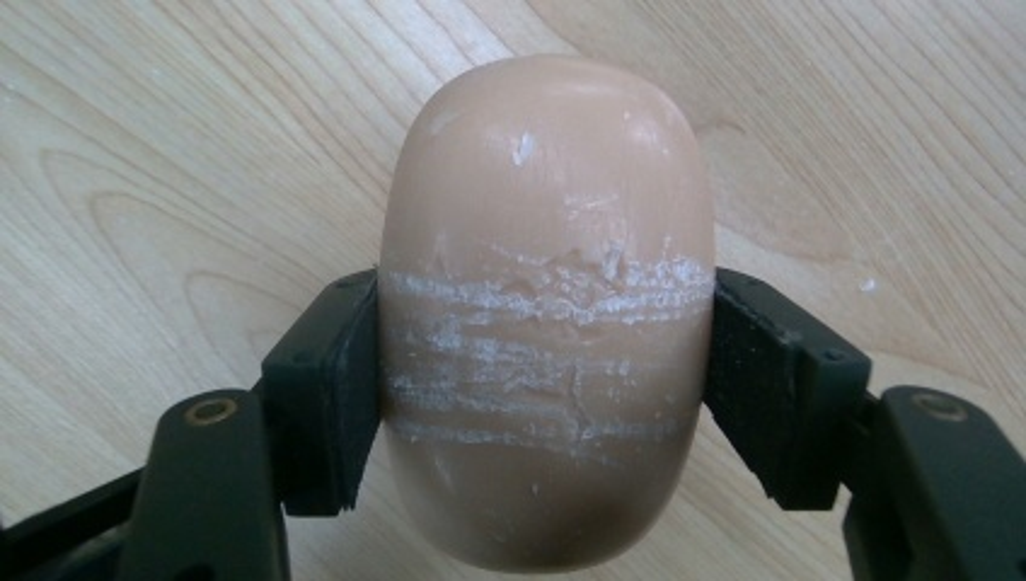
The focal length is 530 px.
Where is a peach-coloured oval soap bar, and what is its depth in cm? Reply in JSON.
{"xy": [545, 219], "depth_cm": 6.9}
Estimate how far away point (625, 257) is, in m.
0.071
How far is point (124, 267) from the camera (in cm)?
13.3
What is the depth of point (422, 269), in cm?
7.2
